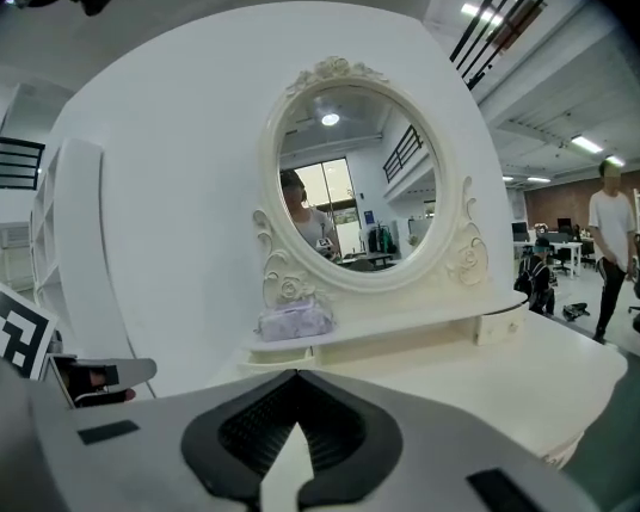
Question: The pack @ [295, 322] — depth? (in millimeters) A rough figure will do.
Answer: 362

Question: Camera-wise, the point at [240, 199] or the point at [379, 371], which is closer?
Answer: point at [379, 371]

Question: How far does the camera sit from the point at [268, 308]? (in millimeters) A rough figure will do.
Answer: 508

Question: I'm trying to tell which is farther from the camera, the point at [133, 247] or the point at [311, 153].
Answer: point at [311, 153]

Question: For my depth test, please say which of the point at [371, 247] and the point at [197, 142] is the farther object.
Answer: point at [371, 247]

